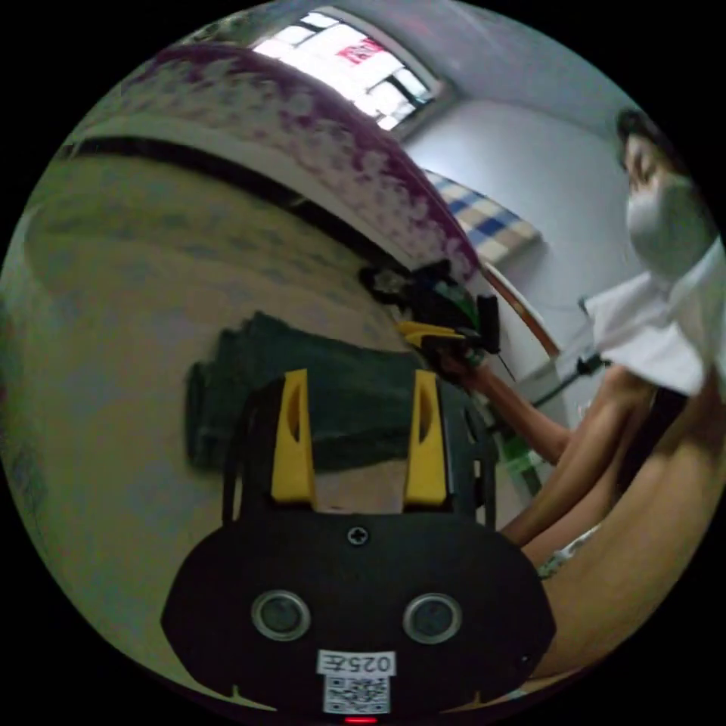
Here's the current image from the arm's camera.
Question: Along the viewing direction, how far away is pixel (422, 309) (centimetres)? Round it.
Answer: 106cm

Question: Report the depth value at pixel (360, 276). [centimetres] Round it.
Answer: 106cm

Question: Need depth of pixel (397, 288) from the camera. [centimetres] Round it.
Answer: 107cm

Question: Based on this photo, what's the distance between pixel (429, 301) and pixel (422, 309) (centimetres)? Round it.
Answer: 6cm

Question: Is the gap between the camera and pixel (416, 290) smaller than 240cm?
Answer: Yes

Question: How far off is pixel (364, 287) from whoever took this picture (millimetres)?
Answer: 1014mm

